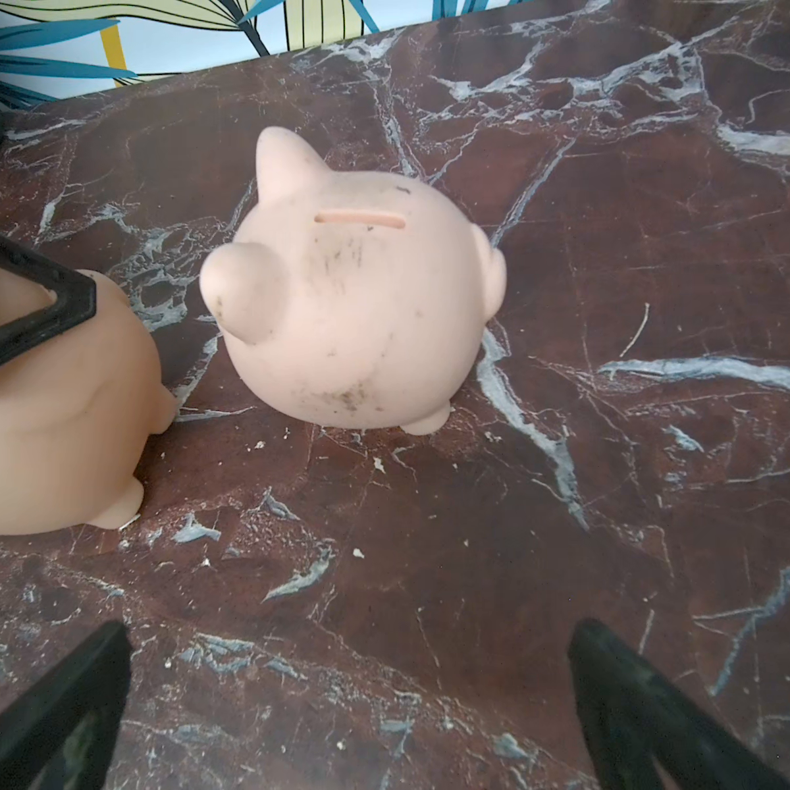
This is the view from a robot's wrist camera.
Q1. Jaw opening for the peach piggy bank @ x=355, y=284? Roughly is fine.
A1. roughly 10 cm

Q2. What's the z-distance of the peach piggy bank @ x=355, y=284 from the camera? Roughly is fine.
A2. roughly 15 cm

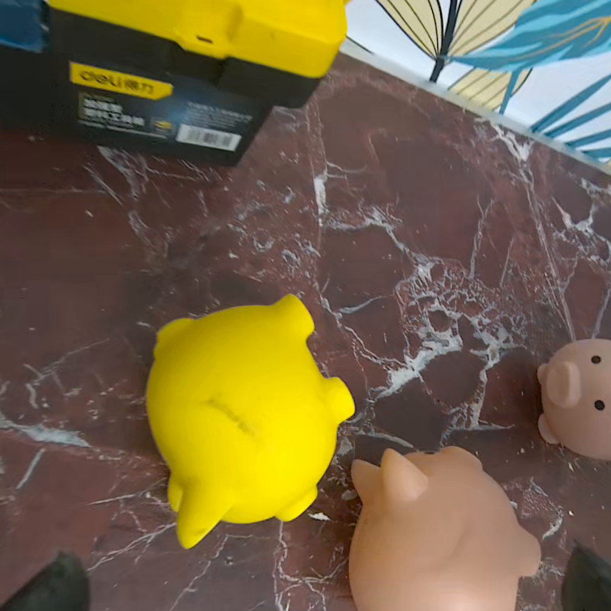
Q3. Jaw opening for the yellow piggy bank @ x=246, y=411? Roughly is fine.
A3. roughly 11 cm

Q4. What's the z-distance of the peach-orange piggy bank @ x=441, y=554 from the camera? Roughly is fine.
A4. roughly 27 cm

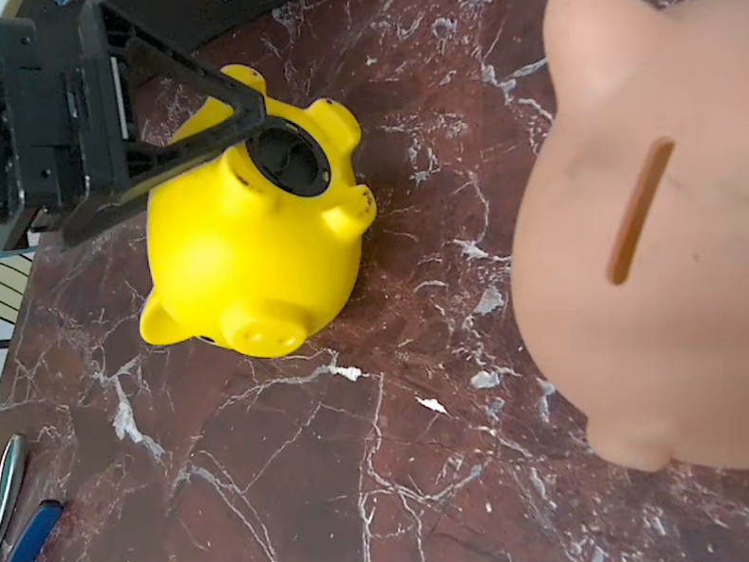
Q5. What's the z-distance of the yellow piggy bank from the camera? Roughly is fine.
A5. roughly 26 cm

